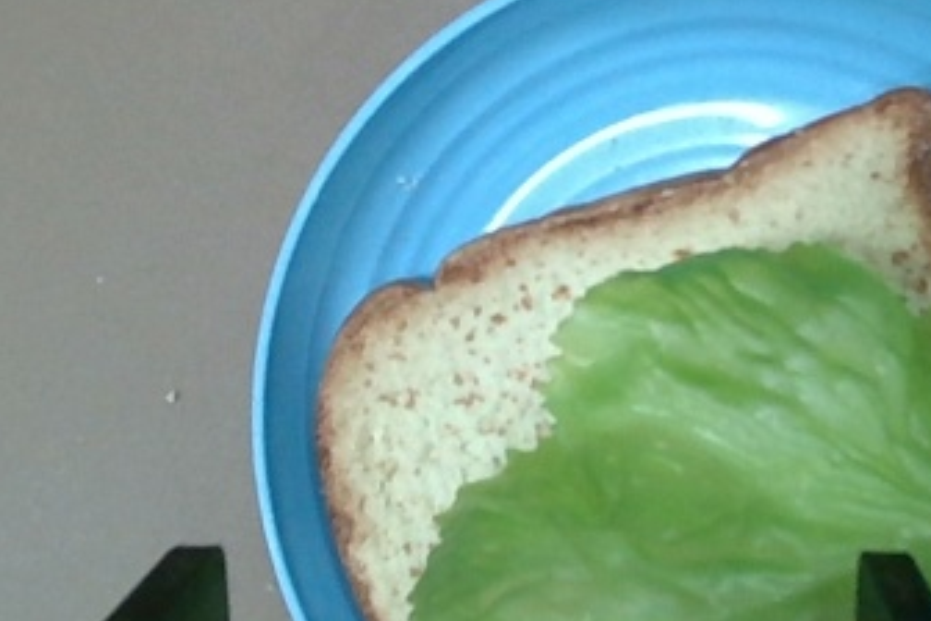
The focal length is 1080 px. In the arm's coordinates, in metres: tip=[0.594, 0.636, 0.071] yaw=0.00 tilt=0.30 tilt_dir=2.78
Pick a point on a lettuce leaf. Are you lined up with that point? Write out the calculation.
Lettuce leaf: pixel (633, 600)
Where the gripper would land: (553, 577)
Gap right in the picture ≈ 0.013 m
Gap up in the picture ≈ -0.002 m
Picture right, in the arm's axes = (cos(yaw), sin(yaw)) = (cos(0.00), sin(0.00)) = (1.000, 0.000)
Picture up, in the arm's axes = (-sin(yaw), cos(yaw)) = (0.000, 1.000)
Move = gap right * picture right + gap up * picture up = 0.013 * (1.000, 0.000) + (-0.002) * (0.000, 1.000) = (0.013, -0.002) m
Goal = tip + move = (0.594, 0.636) + (0.013, -0.002) = (0.607, 0.634) m
Length of the move = sqrt(0.013^2 + (-0.002)^2) = 0.013 m
Lined up (within 0.02 m)? 0.013 < 0.02, so yes
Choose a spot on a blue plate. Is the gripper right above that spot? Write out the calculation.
Blue plate: pixel (638, 59)
Where the gripper would land: (553, 577)
Gap right in the picture ≈ -0.002 m
Gap up in the picture ≈ 0.086 m
Picture right, in the arm's axes = (cos(yaw), sin(yaw)) = (cos(0.00), sin(0.00)) = (1.000, 0.000)
Picture up, in the arm's axes = (-sin(yaw), cos(yaw)) = (0.000, 1.000)
Move = gap right * picture right + gap up * picture up = -0.002 * (1.000, 0.000) + 0.086 * (0.000, 1.000) = (-0.002, 0.086) m
Goal = tip + move = (0.594, 0.636) + (-0.002, 0.086) = (0.592, 0.722) m
Length of the move = sqrt((-0.002)^2 + 0.086^2) = 0.086 m
Lined up (within 0.02 m)? 0.086 >= 0.02, so no
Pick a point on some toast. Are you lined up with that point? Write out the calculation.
Toast: pixel (436, 370)
Where the gripper would land: (553, 577)
Gap right in the picture ≈ -0.042 m
Gap up in the picture ≈ 0.022 m
Picture right, in the arm's axes = (cos(yaw), sin(yaw)) = (cos(0.00), sin(0.00)) = (1.000, 0.000)
Picture up, in the arm's axes = (-sin(yaw), cos(yaw)) = (0.000, 1.000)
Move = gap right * picture right + gap up * picture up = -0.042 * (1.000, 0.000) + 0.022 * (0.000, 1.000) = (-0.042, 0.022) m
Goal = tip + move = (0.594, 0.636) + (-0.042, 0.022) = (0.552, 0.658) m
Length of the move = sqrt((-0.042)^2 + 0.022^2) = 0.047 m
Lined up (within 0.02 m)? 0.047 >= 0.02, so no
